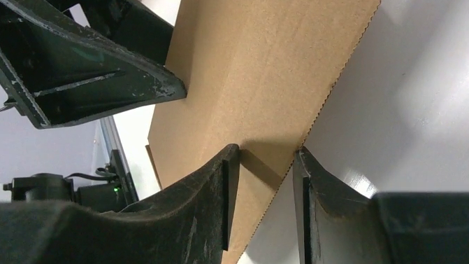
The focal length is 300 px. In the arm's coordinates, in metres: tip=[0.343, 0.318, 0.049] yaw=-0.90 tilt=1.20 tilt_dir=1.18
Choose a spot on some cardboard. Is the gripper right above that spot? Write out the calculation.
Cardboard: at (279, 5)
Going straight down, the gripper lands at: (265, 151)
Error right in the picture ≈ 0.024 m
Error up in the picture ≈ 0.063 m
Picture right, in the arm's axes = (cos(yaw), sin(yaw)) = (cos(-0.90), sin(-0.90)) = (0.622, -0.783)
Picture up, in the arm's axes = (-sin(yaw), cos(yaw)) = (0.783, 0.622)
Move = error right × picture right + error up × picture up = 0.024 × (0.622, -0.783) + 0.063 × (0.783, 0.622) = (0.064, 0.020) m
New position = tip + move = (0.343, 0.318) + (0.064, 0.020) = (0.407, 0.338) m
Distance to move = √(0.064² + 0.020²) = 0.067 m
Lined up (within 0.02 m)? 0.067 ≥ 0.02, so no
